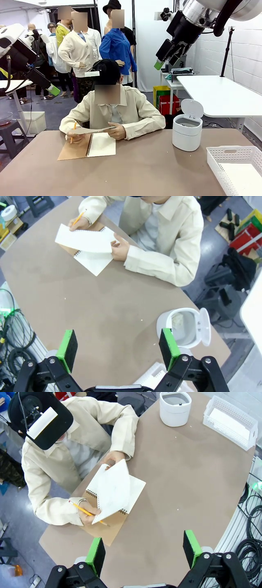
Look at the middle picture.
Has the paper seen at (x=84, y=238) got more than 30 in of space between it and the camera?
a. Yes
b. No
b
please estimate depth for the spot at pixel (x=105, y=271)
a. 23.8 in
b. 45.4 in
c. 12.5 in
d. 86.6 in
a
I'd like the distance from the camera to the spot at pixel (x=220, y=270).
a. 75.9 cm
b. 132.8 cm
b
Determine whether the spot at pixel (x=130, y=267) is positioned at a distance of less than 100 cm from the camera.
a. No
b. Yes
b
